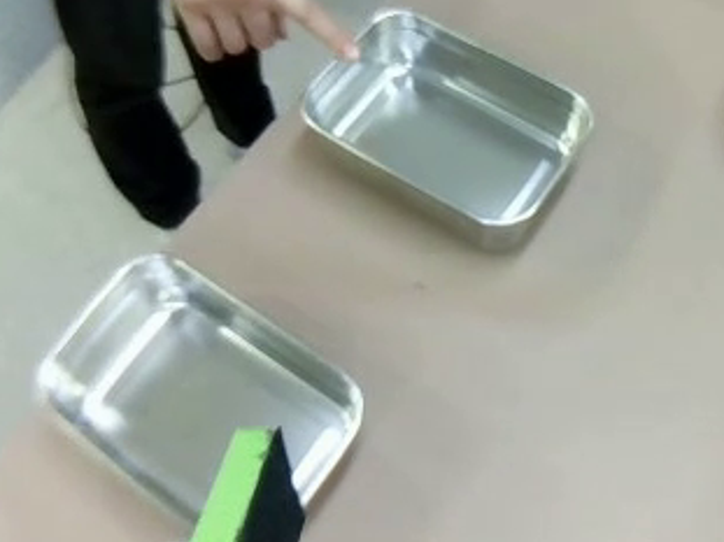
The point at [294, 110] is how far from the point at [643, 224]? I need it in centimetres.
Just about 27.4 centimetres.
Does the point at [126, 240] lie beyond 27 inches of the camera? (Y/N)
Y
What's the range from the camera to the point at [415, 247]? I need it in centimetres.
I'd estimate 58.3 centimetres.
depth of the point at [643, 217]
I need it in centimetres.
Maybe 58.1 centimetres.
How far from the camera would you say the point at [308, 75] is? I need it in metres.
I'd estimate 1.779 metres.
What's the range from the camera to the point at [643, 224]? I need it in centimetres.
57.9 centimetres from the camera.
